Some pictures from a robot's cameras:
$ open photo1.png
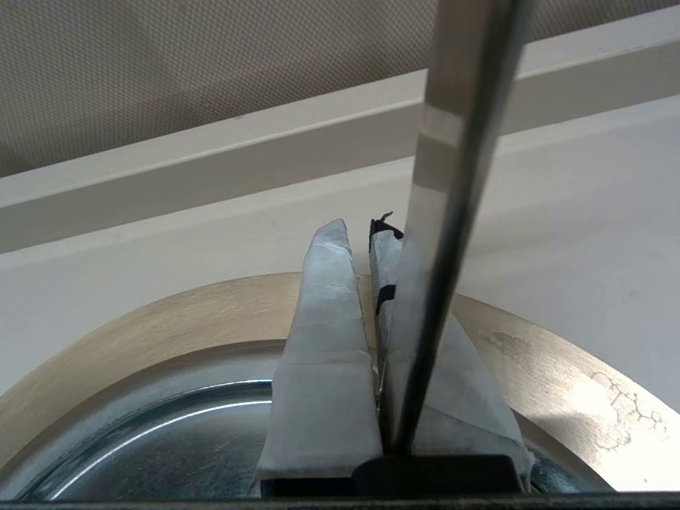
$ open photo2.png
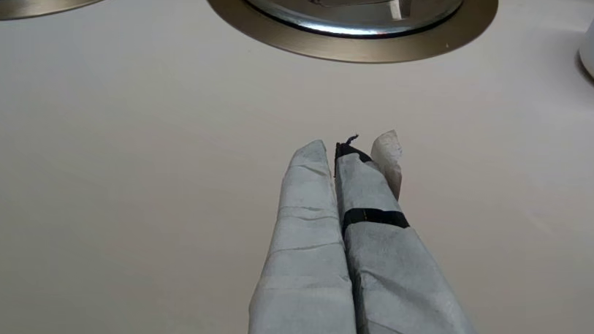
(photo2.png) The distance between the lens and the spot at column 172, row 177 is 29 cm.
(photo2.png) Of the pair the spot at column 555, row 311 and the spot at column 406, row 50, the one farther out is the spot at column 406, row 50.
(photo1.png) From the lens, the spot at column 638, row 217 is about 14 cm away.
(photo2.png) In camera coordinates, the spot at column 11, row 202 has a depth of 27 cm.
